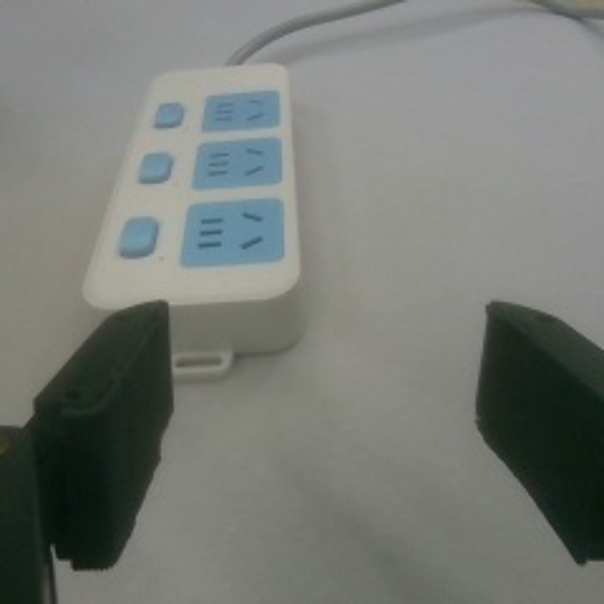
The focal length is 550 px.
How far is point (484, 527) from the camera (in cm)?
14.5
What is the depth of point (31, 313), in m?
0.208
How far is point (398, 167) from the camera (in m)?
0.256
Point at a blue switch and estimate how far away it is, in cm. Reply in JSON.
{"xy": [139, 232], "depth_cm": 18.6}
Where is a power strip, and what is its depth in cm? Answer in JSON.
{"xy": [195, 247], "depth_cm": 18.2}
